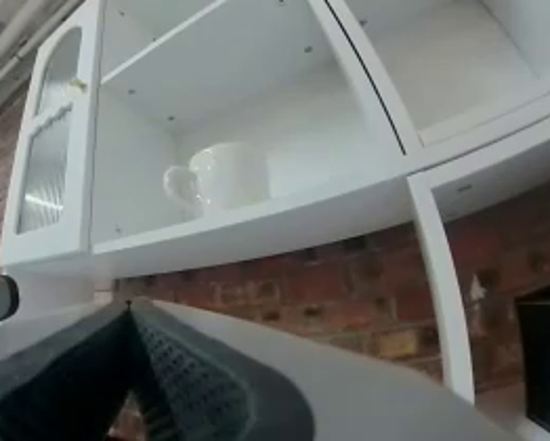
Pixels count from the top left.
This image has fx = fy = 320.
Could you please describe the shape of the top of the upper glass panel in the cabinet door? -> Rounded, like an arch
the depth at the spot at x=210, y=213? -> around 15 in
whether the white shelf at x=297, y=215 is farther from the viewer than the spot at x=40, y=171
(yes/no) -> no
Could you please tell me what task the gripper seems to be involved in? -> Handling a cup at a cabinet
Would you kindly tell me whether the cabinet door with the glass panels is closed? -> No, it is open.
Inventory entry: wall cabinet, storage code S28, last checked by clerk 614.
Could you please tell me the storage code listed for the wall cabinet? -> The storage code listed for the wall cabinet is S28.
